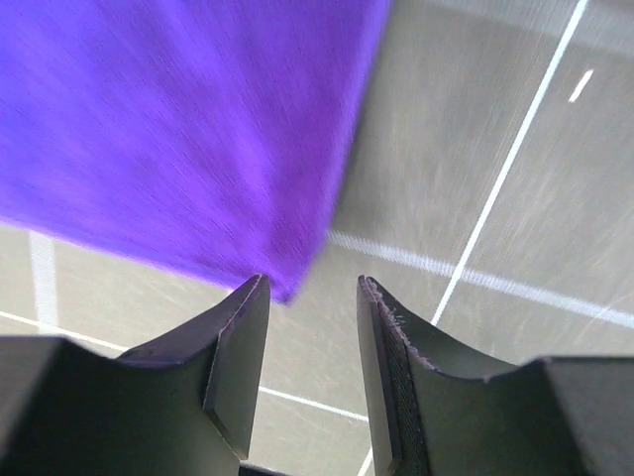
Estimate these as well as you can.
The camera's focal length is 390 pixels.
Q1. Quick one: depth of the surface at (286,124)?
A1. approximately 0.150 metres

Q2. What's the range from the camera to the surface at (412,326)?
A2. approximately 0.094 metres

Q3. Can you tell how much farther the camera is from the surface at (513,306) than from the surface at (243,410)?
A3. approximately 0.089 metres

Q4. depth from camera for the surface at (293,33)
A4. approximately 0.144 metres

Q5. I need to know: is the surface at (354,186) over 0.1 metres from the camera?
A5. yep

